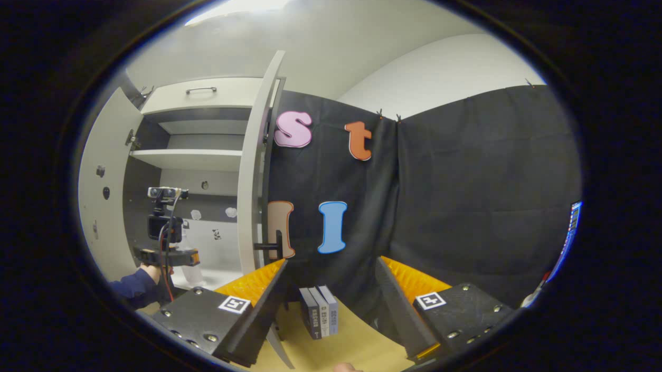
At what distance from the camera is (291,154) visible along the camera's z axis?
75.1cm

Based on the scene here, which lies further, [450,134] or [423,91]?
[423,91]

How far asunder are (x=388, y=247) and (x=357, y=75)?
2231 mm

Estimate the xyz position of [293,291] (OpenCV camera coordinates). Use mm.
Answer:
(-182, 581, 668)

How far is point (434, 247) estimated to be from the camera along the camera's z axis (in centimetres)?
66.8

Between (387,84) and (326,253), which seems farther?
(387,84)

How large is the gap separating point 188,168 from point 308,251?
0.68m

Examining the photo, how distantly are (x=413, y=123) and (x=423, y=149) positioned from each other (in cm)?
23.2

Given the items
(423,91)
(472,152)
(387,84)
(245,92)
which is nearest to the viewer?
(245,92)

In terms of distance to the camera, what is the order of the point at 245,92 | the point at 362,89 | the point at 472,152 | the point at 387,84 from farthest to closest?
the point at 362,89
the point at 387,84
the point at 472,152
the point at 245,92

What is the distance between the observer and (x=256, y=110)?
0.571 ft

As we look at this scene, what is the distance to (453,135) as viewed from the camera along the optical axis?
69.4cm

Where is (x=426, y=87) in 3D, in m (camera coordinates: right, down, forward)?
(0.764, -0.899, 0.985)

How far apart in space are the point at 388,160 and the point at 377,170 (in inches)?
4.16

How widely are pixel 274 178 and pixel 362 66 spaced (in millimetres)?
1961

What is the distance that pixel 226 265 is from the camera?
1.827ft

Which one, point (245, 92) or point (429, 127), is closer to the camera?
point (245, 92)

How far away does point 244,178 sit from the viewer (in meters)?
0.16

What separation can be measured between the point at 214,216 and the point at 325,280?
0.64 meters

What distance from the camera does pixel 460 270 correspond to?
1.685ft

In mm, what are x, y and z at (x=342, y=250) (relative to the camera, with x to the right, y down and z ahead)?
(60, 366, 787)

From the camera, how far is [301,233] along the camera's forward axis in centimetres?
72.4

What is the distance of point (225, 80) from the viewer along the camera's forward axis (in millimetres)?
379
